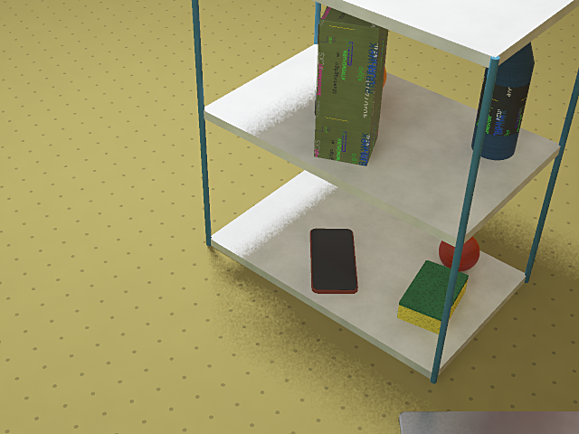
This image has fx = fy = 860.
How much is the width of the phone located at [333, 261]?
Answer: around 0.07 m
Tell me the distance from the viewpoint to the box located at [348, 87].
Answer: around 1.09 m
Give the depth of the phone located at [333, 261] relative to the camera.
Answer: around 1.37 m
